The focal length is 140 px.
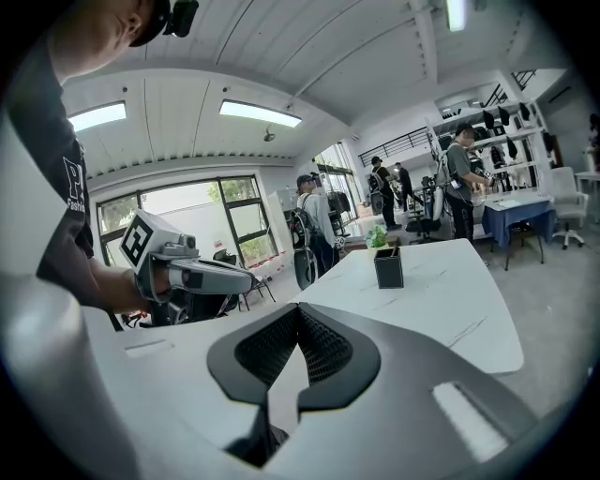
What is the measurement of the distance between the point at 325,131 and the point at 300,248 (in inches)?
115.52

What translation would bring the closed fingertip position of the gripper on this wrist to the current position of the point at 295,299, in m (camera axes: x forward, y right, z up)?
(0.462, -0.014, -0.222)

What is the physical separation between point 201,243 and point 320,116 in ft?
11.380

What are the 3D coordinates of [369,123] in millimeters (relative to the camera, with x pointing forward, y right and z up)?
(2296, 1434, 2316)

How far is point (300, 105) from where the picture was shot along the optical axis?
1.830 m

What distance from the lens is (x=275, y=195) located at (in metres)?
3.028

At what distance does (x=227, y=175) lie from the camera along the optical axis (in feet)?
9.727

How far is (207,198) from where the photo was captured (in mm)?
2714

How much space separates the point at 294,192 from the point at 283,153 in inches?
47.24

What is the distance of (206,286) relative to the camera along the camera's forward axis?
0.469 feet

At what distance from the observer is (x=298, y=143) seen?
3142mm

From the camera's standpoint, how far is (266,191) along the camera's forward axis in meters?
3.335

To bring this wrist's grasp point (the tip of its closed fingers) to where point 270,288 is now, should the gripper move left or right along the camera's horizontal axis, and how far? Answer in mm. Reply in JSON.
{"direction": "left", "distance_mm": 576}

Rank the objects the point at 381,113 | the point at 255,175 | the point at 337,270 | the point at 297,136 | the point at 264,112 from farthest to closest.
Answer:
the point at 255,175 → the point at 297,136 → the point at 381,113 → the point at 264,112 → the point at 337,270

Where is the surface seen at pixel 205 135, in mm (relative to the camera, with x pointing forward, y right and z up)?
(1773, -1559, 1637)

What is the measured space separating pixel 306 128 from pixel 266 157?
124.3 centimetres

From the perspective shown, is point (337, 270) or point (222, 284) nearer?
point (222, 284)

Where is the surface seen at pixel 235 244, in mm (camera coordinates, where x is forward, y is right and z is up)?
(2939, -1426, -205)

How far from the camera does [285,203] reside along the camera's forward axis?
3.090 meters

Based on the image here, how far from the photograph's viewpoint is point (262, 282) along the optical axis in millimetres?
2027

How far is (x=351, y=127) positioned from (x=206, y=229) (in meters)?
3.773

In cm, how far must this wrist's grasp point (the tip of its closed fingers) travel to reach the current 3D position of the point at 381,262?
42.7

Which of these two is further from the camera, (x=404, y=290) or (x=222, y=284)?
(x=404, y=290)

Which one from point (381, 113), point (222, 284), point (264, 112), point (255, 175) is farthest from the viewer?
point (255, 175)

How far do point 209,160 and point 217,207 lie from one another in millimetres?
1008

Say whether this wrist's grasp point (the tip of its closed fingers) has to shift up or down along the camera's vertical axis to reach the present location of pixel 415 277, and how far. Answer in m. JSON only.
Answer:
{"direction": "down", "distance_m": 0.102}

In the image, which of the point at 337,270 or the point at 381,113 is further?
the point at 381,113
